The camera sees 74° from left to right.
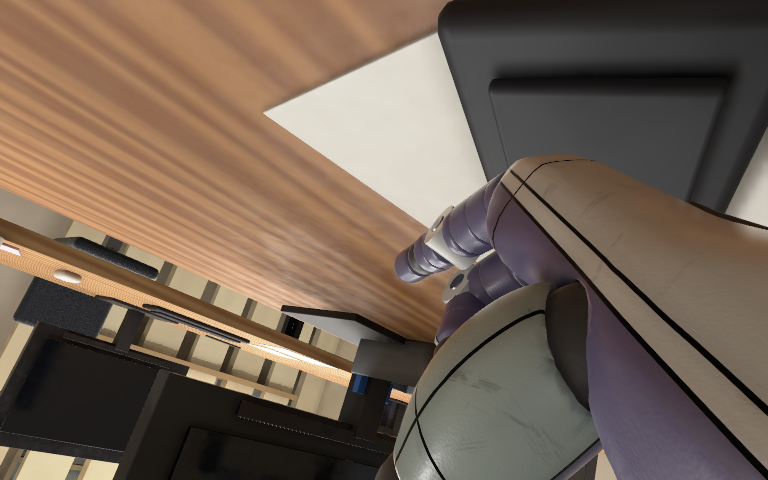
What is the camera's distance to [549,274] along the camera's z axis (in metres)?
0.09

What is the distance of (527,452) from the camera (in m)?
0.08

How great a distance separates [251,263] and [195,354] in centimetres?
397.3

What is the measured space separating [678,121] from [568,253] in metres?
0.13

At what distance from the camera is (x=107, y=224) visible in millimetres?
806

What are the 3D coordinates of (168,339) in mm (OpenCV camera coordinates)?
(-1765, 815, 4215)

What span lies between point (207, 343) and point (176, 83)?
445.7 centimetres

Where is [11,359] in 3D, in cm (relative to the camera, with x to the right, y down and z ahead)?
(-249.5, 80.0, 344.7)

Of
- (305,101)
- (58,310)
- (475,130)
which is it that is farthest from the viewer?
(58,310)

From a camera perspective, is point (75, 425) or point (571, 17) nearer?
point (571, 17)

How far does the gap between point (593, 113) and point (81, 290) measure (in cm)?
266.2

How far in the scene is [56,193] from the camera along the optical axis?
2.331 feet

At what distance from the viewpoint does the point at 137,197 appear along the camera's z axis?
0.61 meters

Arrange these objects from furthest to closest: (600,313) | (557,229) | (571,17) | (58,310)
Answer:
(58,310), (571,17), (557,229), (600,313)

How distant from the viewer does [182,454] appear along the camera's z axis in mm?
748

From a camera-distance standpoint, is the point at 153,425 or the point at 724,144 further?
the point at 153,425

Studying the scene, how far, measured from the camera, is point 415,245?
185 millimetres

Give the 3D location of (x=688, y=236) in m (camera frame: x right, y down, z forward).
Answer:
(0.042, 0.000, 0.070)

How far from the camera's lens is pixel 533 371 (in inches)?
3.06

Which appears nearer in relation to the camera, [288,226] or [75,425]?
[288,226]

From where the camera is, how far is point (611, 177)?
0.10 m

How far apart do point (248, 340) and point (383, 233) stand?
1.87 meters

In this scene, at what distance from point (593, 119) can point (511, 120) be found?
3.2 centimetres
